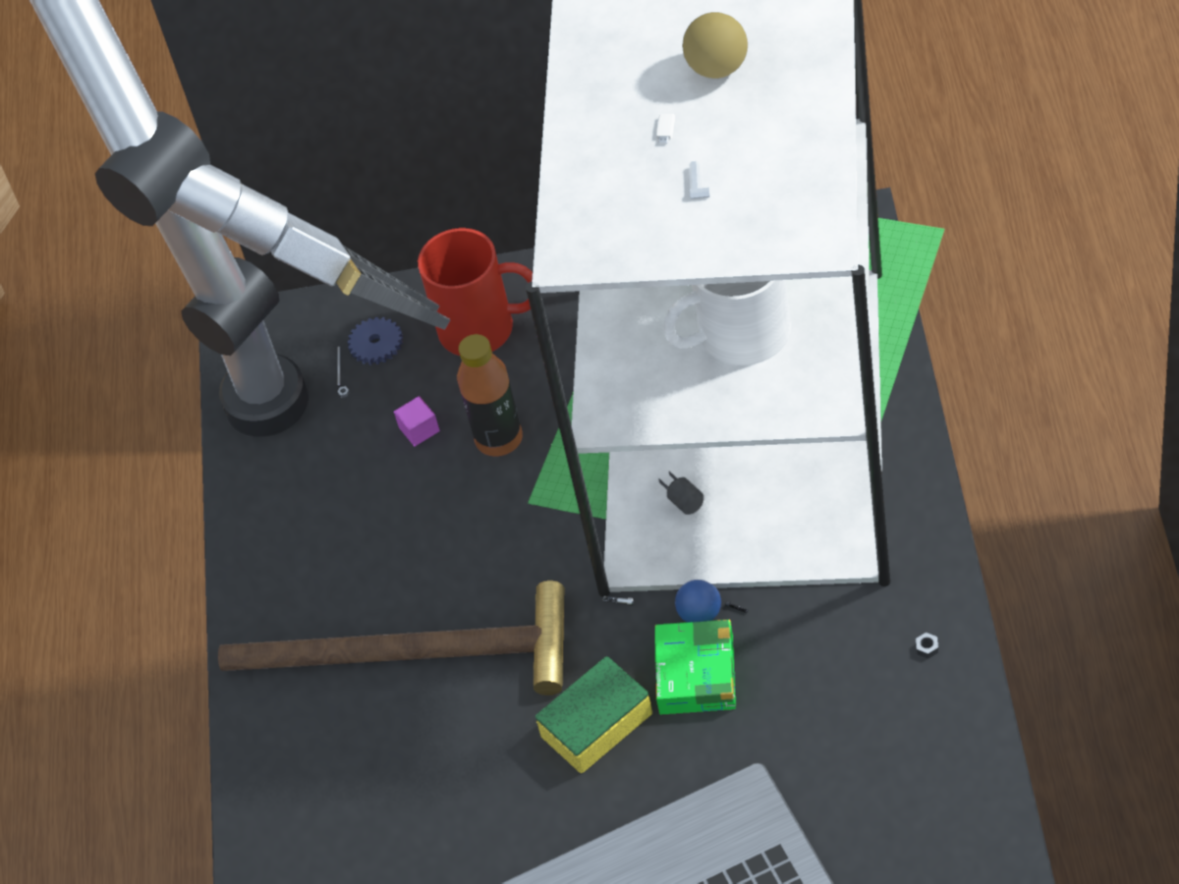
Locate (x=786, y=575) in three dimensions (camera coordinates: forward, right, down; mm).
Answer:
(2566, 186, 125)

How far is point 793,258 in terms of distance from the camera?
2.208 meters

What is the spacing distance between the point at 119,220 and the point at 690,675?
1.709 meters

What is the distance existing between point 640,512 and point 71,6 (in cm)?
74.7

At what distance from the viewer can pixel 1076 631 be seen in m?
3.303

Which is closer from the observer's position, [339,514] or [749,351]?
[749,351]

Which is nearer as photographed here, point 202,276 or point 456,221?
point 202,276

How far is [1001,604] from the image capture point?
3.340 m

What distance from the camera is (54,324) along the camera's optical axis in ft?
12.531

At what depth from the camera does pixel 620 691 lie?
2.480 meters

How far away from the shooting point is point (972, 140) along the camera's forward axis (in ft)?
12.446

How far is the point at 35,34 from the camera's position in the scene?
4.177 m

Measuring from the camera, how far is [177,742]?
338.1cm

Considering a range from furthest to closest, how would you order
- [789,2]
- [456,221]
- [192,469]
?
[192,469] > [456,221] > [789,2]

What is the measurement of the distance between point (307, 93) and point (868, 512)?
900 millimetres

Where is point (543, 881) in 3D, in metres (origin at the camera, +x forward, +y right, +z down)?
(2.405, -0.040, 0.388)

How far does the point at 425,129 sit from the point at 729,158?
0.941 meters
